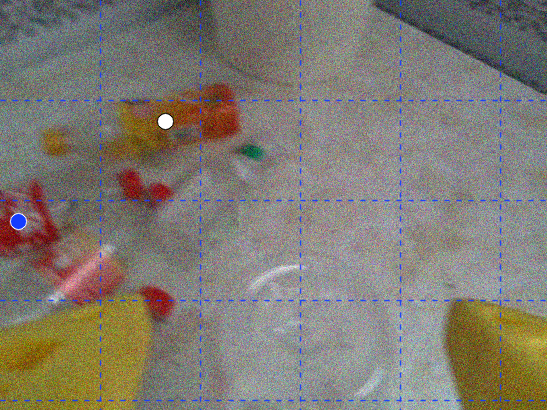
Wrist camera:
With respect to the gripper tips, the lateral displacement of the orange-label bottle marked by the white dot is 14.1 centimetres left.
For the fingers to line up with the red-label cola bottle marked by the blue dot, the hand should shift 23.5 centimetres left.
